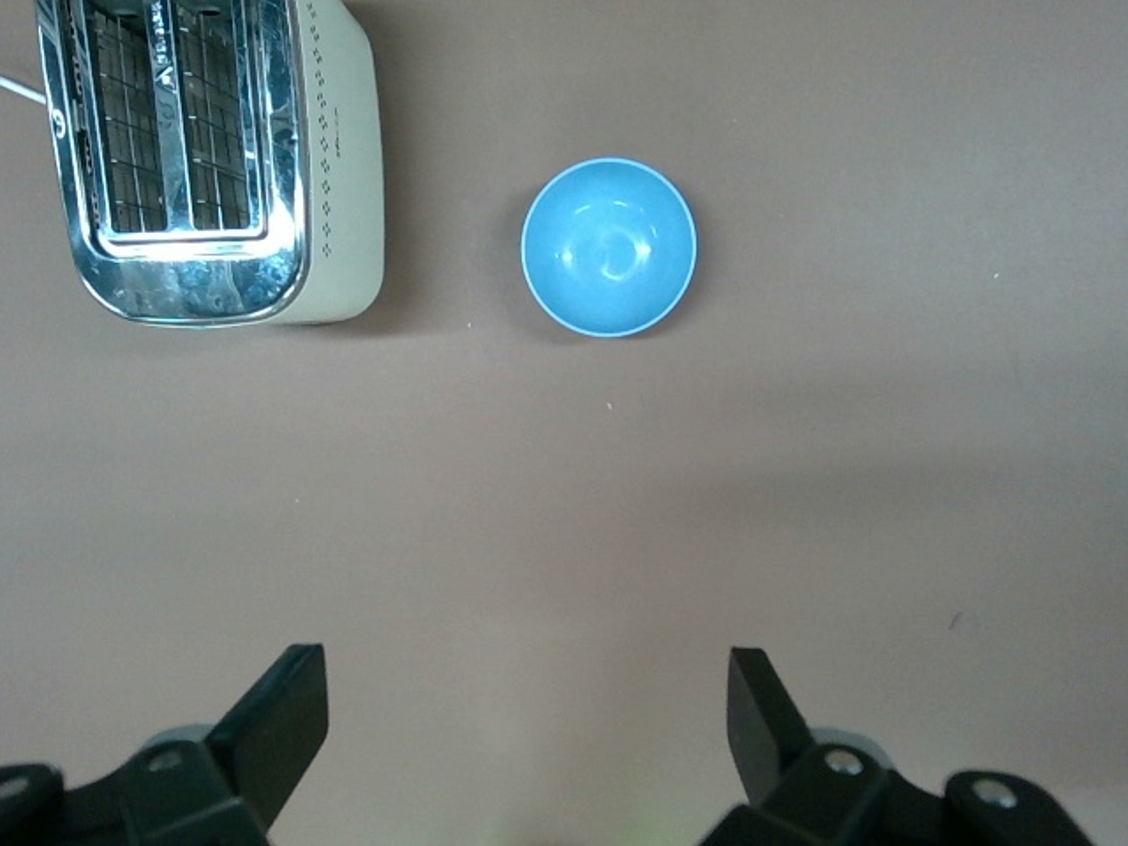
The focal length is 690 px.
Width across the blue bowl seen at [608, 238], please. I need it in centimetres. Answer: 13.5
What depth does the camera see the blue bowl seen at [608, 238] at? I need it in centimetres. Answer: 55.3
